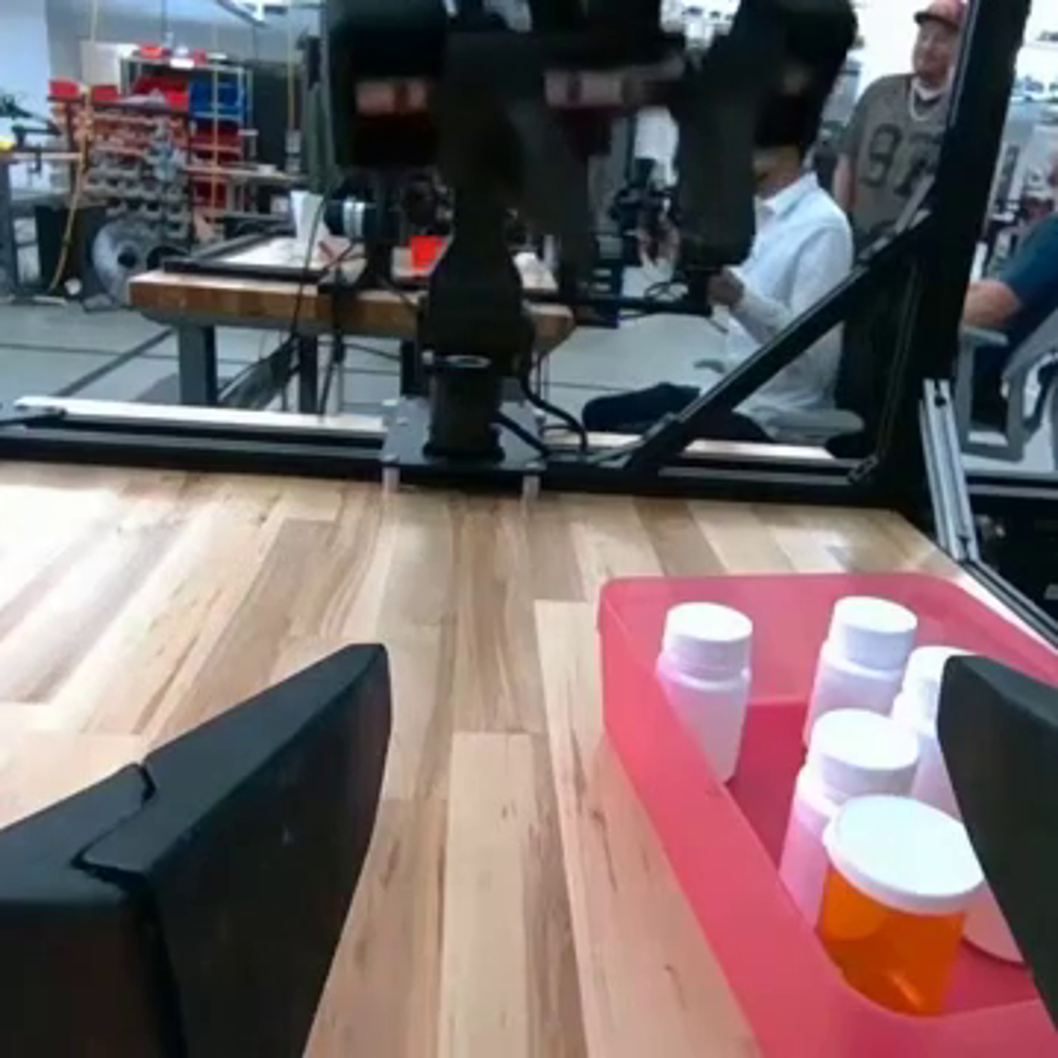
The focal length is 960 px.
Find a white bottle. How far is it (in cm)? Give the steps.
Location: (700, 671)
Endpoints: (664, 689), (746, 693)
Apparent size = √((746 − 664)² + (693 − 689)²) = 82 px
Physical size ≈ 3.4 cm
Depth = focal length × physical size / apparent size = 960 × 3.4 / 82 = 39.8 cm
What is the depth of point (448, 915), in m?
0.330
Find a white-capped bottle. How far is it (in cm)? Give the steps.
Location: (871, 627)
Endpoints: (817, 662), (899, 687)
Apparent size = √((899 − 817)² + (687 − 662)²) = 86 px
Physical size ≈ 3.5 cm
Depth = focal length × physical size / apparent size = 960 × 3.5 / 86 = 39.1 cm
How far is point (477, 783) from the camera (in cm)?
40.2
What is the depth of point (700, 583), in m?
0.450
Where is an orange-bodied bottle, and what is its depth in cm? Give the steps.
Location: (903, 865)
Endpoints: (826, 882), (961, 923)
Apparent size = √((961 − 826)² + (923 − 882)²) = 141 px
Physical size ≈ 3.8 cm
Depth = focal length × physical size / apparent size = 960 × 3.8 / 141 = 25.9 cm
